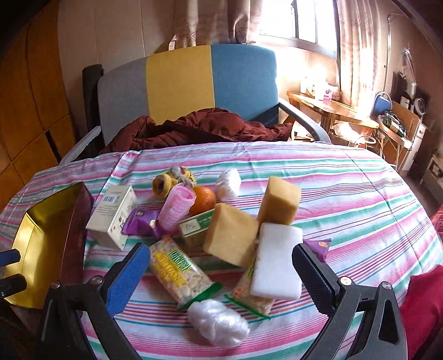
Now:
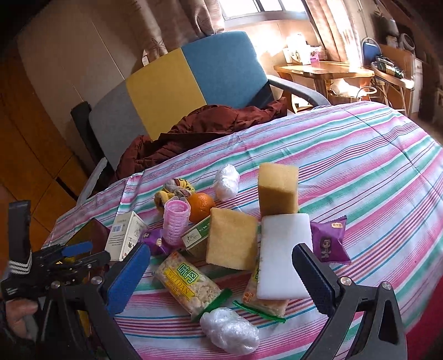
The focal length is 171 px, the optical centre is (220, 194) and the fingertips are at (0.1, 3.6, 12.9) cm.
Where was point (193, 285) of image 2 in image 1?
[185, 273]
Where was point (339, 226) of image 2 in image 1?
[324, 245]
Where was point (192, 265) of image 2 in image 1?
[184, 253]
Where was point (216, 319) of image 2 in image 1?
[208, 309]
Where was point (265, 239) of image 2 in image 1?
[264, 242]
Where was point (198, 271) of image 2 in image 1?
[190, 260]
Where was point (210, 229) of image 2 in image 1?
[216, 222]
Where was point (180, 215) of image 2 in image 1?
[185, 202]
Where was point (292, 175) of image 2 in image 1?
[297, 193]
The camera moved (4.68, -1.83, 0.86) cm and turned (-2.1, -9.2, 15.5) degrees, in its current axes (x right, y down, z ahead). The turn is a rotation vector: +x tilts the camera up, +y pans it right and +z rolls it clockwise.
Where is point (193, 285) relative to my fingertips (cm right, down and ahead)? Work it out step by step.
Match in image 1: (185, 273)
Lens distortion: noticeable, but triangulation still works here
Corrected for the turn = (185, 273) rotated by (2.1, 9.2, -15.5) degrees = (234, 267)
Disparity in x = 234 - 193 = 41 px
Pixels from centre = 234 - 220 = 14 px
Depth = (focal length * move right - pixels from centre * move ahead) / disparity = (171 * 4.68 - 14 * 0.86) / 41 = (800.28 - 12.04) / 41 = 788.24 / 41 = 19.2 cm
Right of the camera: about -3.5 cm
Down from the camera: about 11.5 cm
From the fingertips = (right, down, depth) - fingertips = (-3.5, 11.5, 19.2) - (0.1, 3.6, 12.9) = (-3.6, 7.9, 6.3) cm
Would closing now pinch that exact spot? no
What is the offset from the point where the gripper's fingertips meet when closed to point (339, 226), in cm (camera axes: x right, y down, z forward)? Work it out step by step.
Match in image 1: (324, 245)
Lens distortion: too large to triangulate
Depth by eye: about 15.9 cm
Right of the camera: about 13.6 cm
Down from the camera: about 3.7 cm
From the fingertips = (right, down, depth) - fingertips = (13.6, 3.7, 15.9) - (0.1, 3.6, 12.9) = (13.5, 0.1, 3.0) cm
Would closing now pinch that exact spot? no
